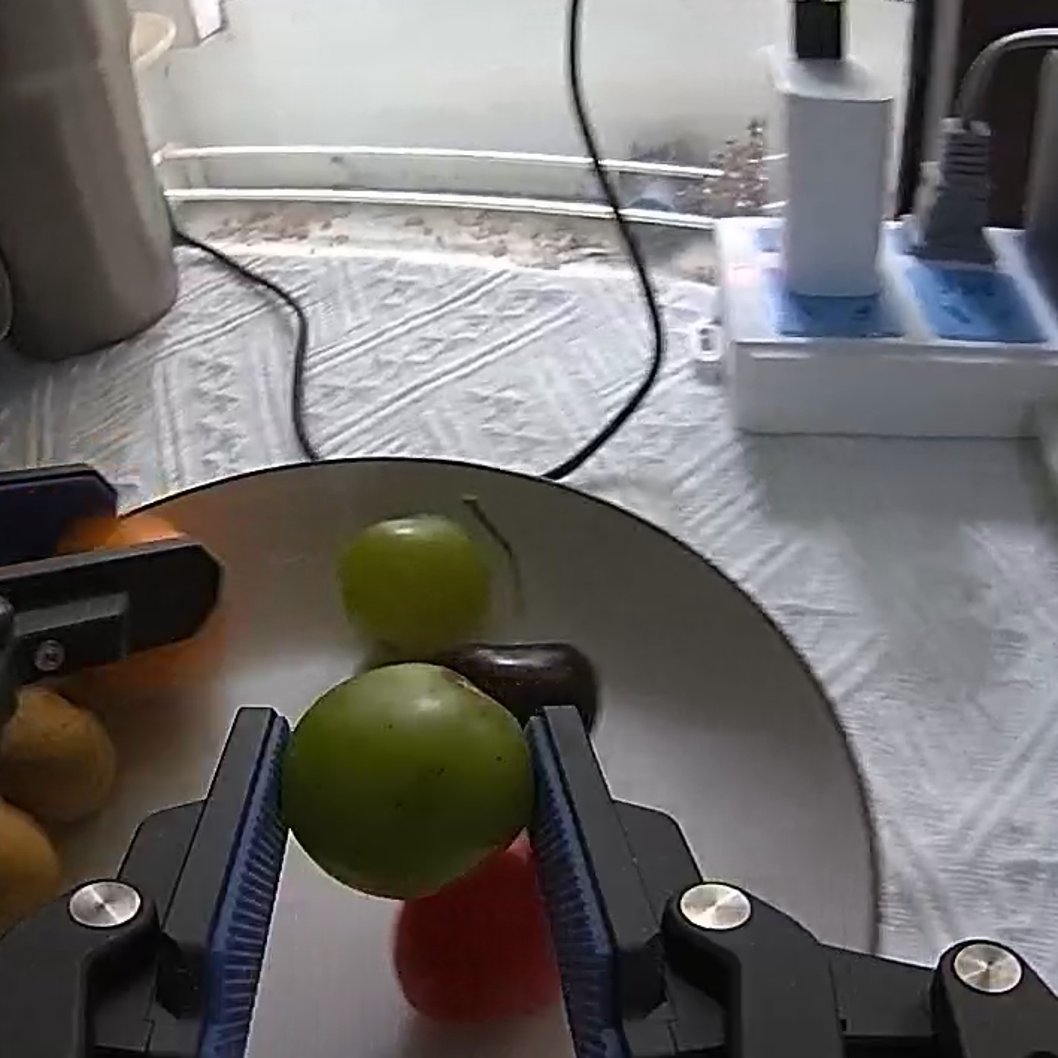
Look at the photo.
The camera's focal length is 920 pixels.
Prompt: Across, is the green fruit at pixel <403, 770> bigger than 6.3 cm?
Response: Nope.

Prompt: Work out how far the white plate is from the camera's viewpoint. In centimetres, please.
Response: ~15 cm.

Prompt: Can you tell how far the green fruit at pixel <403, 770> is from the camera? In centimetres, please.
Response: ~10 cm.

